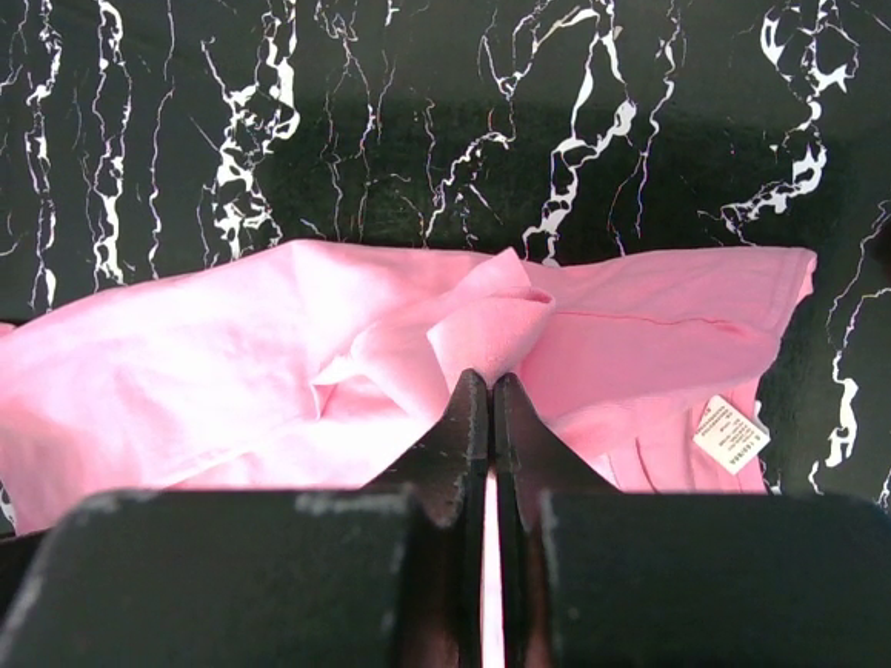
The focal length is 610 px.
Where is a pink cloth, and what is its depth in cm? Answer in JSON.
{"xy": [296, 364], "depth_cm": 40.1}
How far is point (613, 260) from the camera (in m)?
0.35
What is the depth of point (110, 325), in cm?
41.7
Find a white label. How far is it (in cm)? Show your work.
Pixel: (733, 437)
Opposite edges: (705, 413), (755, 456)
Size in the image = √((755 − 705)² + (456 − 413)²) = 66 px
Physical size ≈ 4.0 cm
Depth = focal length × physical size ÷ size in the image = 610 × 4.0 ÷ 66 = 37.0 cm
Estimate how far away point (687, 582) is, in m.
0.03
